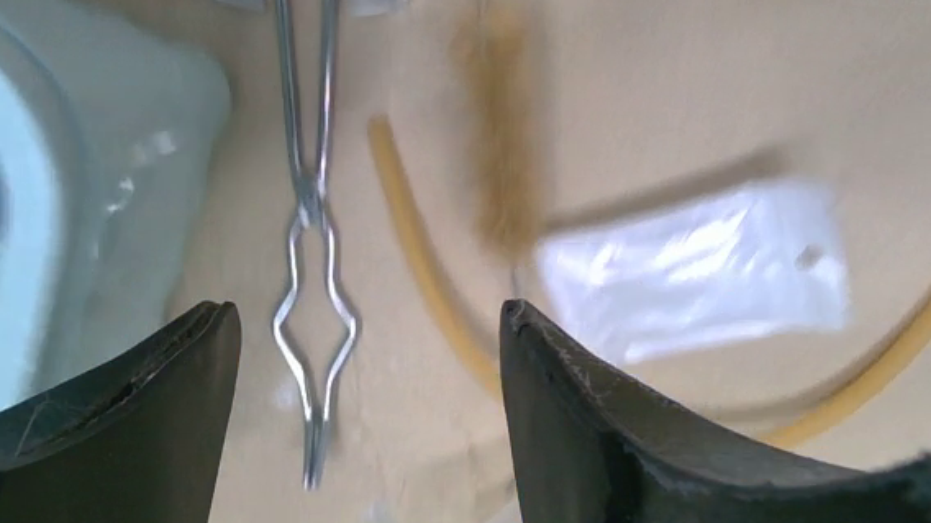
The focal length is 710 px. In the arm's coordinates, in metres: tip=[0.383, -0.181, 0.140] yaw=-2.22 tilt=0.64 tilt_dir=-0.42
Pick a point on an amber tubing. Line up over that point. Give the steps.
Amber tubing: pixel (420, 264)
Where the gripper would land: (433, 198)
Offset right in the image ≈ -0.005 m
Offset up in the image ≈ -0.026 m
Image right, in the arm's axes = (cos(yaw), sin(yaw)) = (cos(-2.22), sin(-2.22)) = (-0.605, -0.797)
Image up, in the arm's axes = (-sin(yaw), cos(yaw)) = (0.797, -0.605)
Move = offset right × image right + offset up × image up = -0.005 × (-0.605, -0.797) + (-0.026) × (0.797, -0.605) = (-0.018, 0.020) m
Target = tip + move = (0.383, -0.181) + (-0.018, 0.020) = (0.365, -0.161) m
Length of the move = √((-0.018)² + 0.020²) = 0.027 m
Lined up before the move (within 0.02 m)? 0.027 ≥ 0.02, so no
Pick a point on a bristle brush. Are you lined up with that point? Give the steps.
Bristle brush: pixel (499, 141)
Where the gripper would land: (433, 198)
Offset right in the image ≈ 0.024 m
Offset up in the image ≈ 0.022 m
Image right, in the arm's axes = (cos(yaw), sin(yaw)) = (cos(-2.22), sin(-2.22)) = (-0.605, -0.797)
Image up, in the arm's axes = (-sin(yaw), cos(yaw)) = (0.797, -0.605)
Move = offset right × image right + offset up × image up = 0.024 × (-0.605, -0.797) + 0.022 × (0.797, -0.605) = (0.003, -0.032) m
Target = tip + move = (0.383, -0.181) + (0.003, -0.032) = (0.386, -0.213) m
Length of the move = √(0.003² + (-0.032)²) = 0.032 m
Lined up (within 0.02 m)? 0.032 ≥ 0.02, so no
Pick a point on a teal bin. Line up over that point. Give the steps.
Teal bin: pixel (35, 182)
Where the gripper would land: (433, 198)
Offset right in the image ≈ -0.050 m
Offset up in the image ≈ 0.033 m
Image right, in the arm's axes = (cos(yaw), sin(yaw)) = (cos(-2.22), sin(-2.22)) = (-0.605, -0.797)
Image up, in the arm's axes = (-sin(yaw), cos(yaw)) = (0.797, -0.605)
Move = offset right × image right + offset up × image up = -0.050 × (-0.605, -0.797) + 0.033 × (0.797, -0.605) = (0.057, 0.020) m
Target = tip + move = (0.383, -0.181) + (0.057, 0.020) = (0.440, -0.161) m
Length of the move = √(0.057² + 0.020²) = 0.060 m
Lined up before the move (within 0.02 m)? 0.060 ≥ 0.02, so no
